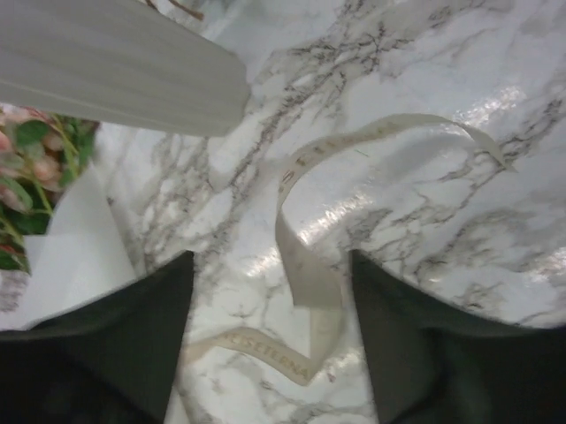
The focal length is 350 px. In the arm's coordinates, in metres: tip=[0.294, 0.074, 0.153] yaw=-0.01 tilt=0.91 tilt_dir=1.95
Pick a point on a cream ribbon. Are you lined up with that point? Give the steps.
Cream ribbon: pixel (313, 282)
Where the gripper would land, going straight down: (356, 229)
Gap right in the picture ≈ -0.037 m
Gap up in the picture ≈ -0.046 m
Picture right, in the arm's axes = (cos(yaw), sin(yaw)) = (cos(-0.01), sin(-0.01)) = (1.000, -0.010)
Picture up, in the arm's axes = (-sin(yaw), cos(yaw)) = (0.010, 1.000)
Move = gap right × picture right + gap up × picture up = -0.037 × (1.000, -0.010) + (-0.046) × (0.010, 1.000) = (-0.037, -0.046) m
New position = tip + move = (0.294, 0.074) + (-0.037, -0.046) = (0.257, 0.028) m
Distance to move = √((-0.037)² + (-0.046)²) = 0.059 m
Lined up (within 0.02 m)? 0.059 ≥ 0.02, so no
